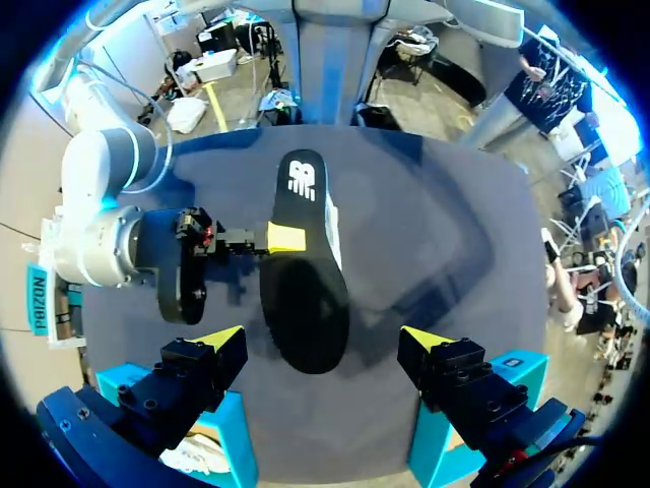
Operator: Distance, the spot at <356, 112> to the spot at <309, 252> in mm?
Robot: 1135
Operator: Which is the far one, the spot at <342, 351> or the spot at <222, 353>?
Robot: spot at <342, 351>
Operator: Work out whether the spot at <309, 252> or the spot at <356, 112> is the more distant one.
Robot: spot at <356, 112>
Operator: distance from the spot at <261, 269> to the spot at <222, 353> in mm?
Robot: 125
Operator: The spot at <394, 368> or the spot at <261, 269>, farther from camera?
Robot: spot at <394, 368>
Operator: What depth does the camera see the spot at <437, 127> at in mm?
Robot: 1442
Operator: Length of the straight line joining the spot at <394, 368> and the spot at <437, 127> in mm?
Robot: 1864
